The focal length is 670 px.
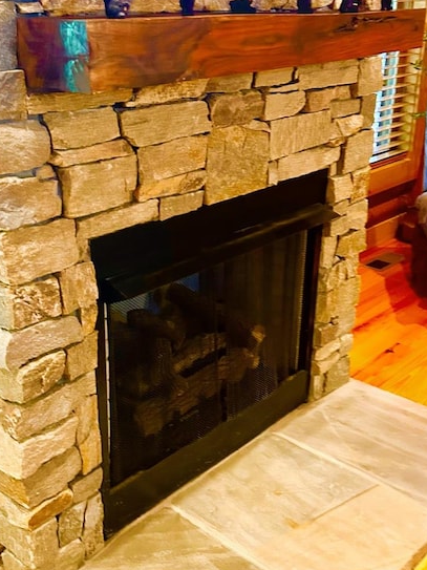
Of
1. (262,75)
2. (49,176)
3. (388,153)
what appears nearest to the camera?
(49,176)

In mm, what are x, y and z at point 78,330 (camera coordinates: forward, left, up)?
(1590, 322, -107)

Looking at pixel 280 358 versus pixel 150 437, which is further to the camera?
pixel 280 358

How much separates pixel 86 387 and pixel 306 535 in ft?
2.68

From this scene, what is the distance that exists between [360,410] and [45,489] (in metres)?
1.35

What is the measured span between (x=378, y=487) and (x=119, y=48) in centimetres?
158

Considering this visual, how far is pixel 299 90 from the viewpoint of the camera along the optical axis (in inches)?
80.3

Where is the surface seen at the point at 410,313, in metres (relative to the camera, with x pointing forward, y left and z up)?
(3.40, -0.97, -0.14)

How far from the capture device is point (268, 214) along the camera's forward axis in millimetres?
2108

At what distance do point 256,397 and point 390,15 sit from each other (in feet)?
4.23

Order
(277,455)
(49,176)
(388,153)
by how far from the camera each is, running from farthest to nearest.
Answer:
(388,153), (277,455), (49,176)

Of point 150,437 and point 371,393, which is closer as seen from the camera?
point 150,437

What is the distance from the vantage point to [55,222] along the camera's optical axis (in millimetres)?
1466

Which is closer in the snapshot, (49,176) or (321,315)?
(49,176)

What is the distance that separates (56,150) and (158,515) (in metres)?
1.16

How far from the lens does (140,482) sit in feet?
6.45

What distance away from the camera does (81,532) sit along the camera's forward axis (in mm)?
1787

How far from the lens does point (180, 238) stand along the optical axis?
1.81 m

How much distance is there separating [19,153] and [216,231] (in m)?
0.71

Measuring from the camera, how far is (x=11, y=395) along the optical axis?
59.8 inches

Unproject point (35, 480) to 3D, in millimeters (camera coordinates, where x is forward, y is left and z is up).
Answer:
(1604, 430, -470)

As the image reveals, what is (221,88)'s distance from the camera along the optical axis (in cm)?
177

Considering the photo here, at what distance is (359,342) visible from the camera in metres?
3.13
